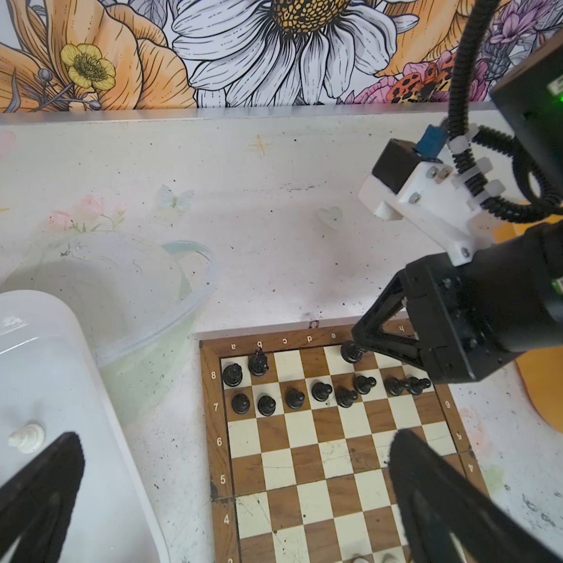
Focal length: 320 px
The board at x=304, y=503 is to the right of the end effector, true?
Yes
I want to know the distance between the gripper fingertips and the black chessmen at x=232, y=376.
18.3 cm
Approach-axis distance from fingertips to the board at x=304, y=503, please.
8.7 cm
In the eye-in-hand camera, how far vertically is the board at x=304, y=503 from the gripper's approach line?
18.2 cm down
